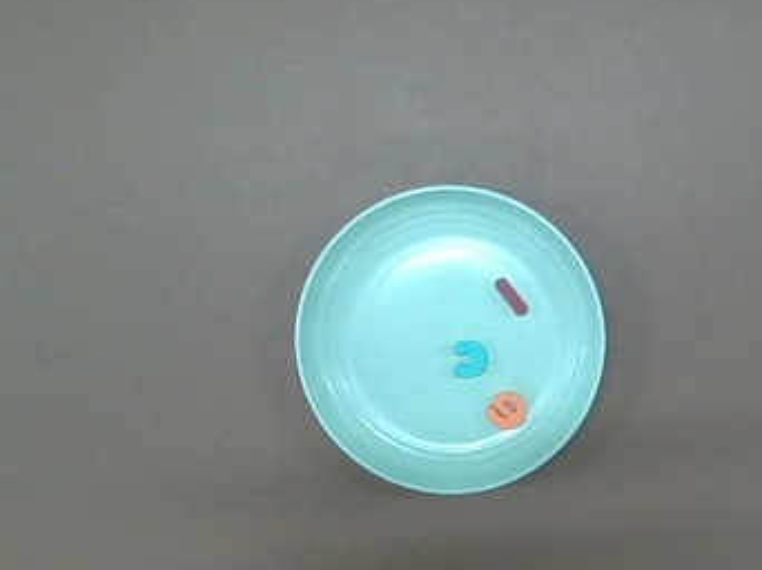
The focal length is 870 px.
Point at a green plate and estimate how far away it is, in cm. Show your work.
Location: (448, 335)
Endpoints: (295, 340), (604, 340)
Span in pixels = 604 − 295 = 309 px
Physical span ≈ 19.7 cm
Distance from the camera = focal length × physical span / span in pixels = 870 × 19.7 / 309 = 55.5 cm
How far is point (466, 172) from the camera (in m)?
0.562
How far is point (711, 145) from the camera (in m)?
0.559
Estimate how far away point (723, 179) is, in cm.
56.2
